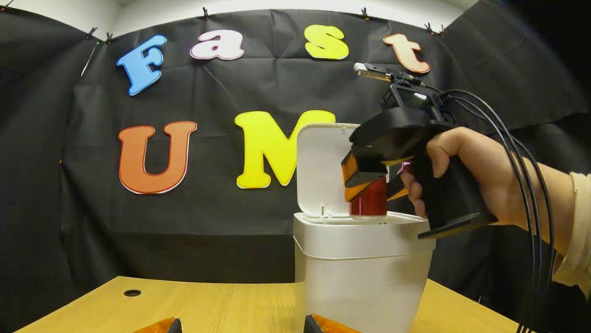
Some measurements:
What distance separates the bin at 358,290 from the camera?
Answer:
0.254 meters
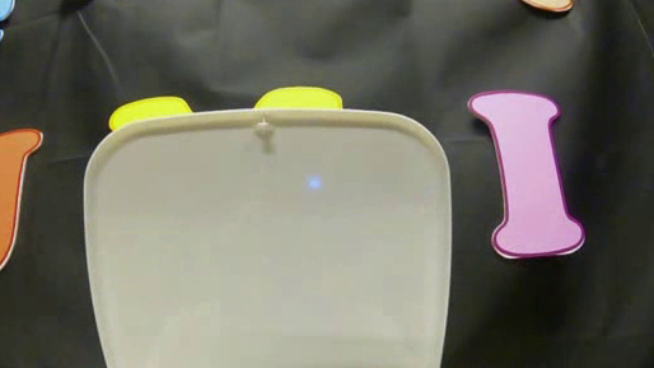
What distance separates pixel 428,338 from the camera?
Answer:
0.201 meters
